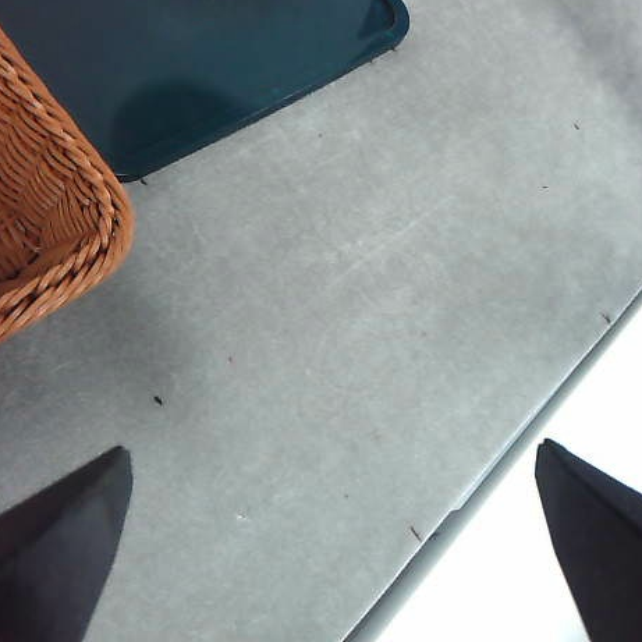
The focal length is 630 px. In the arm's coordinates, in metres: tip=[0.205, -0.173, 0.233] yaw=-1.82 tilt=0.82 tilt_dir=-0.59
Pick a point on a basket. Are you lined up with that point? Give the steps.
Basket: pixel (9, 220)
Going straight down, the gripper lands at: (192, 533)
Error right in the picture ~ -0.104 m
Error up in the picture ~ 0.141 m
Picture right, in the arm's axes = (cos(yaw), sin(yaw)) = (cos(-1.82), sin(-1.82)) = (-0.247, -0.969)
Picture up, in the arm's axes = (-sin(yaw), cos(yaw)) = (0.969, -0.247)
Move = error right * picture right + error up * picture up = -0.104 * (-0.247, -0.969) + 0.141 * (0.969, -0.247) = (0.162, 0.066) m
Target = tip + move = (0.205, -0.173) + (0.162, 0.066) = (0.367, -0.107) m
Length of the move = sqrt(0.162**2 + 0.066**2) = 0.175 m
Lined up (within 0.02 m)? 0.175 >= 0.02, so no
